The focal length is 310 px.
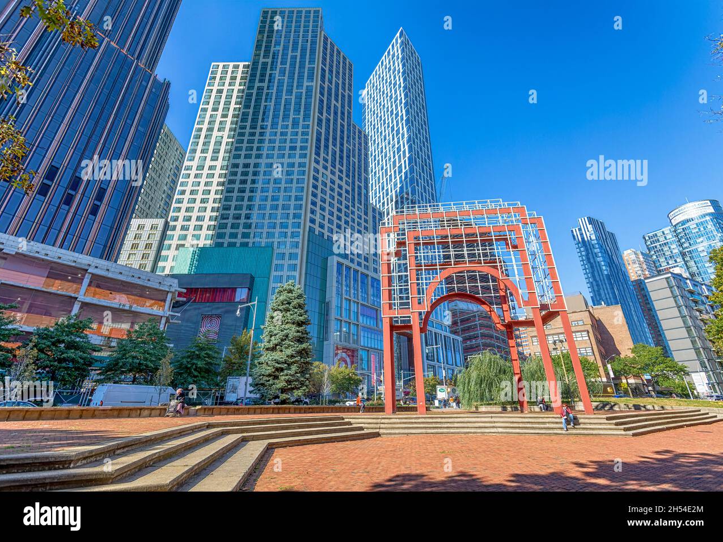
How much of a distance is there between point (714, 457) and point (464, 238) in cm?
1573

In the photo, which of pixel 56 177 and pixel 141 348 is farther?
pixel 56 177

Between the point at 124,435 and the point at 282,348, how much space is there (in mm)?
20638

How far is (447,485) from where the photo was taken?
603cm

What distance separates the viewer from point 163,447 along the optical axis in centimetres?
697

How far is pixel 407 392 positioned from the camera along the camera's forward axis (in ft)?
249

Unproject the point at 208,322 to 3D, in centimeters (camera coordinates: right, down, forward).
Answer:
(-3025, 1020, 6265)

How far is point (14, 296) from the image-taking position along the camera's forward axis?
3830 cm

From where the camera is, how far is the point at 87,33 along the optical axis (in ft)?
19.1

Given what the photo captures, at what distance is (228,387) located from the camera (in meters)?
33.2

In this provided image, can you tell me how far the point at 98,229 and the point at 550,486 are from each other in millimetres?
80778

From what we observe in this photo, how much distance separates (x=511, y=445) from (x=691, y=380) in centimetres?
8101

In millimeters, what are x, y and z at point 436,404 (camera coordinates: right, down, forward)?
(11867, 20945, 49196)

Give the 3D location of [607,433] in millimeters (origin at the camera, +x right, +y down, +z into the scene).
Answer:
(11330, 7473, 14372)

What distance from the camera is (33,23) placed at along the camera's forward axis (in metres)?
59.4

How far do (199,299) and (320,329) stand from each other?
86.7 feet

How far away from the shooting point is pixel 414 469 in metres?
7.58

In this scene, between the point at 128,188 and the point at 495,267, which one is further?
the point at 128,188

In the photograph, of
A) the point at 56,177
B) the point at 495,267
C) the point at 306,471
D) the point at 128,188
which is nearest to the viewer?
the point at 306,471

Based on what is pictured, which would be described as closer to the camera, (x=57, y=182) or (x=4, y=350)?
(x=4, y=350)

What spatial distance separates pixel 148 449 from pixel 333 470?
13.3 ft
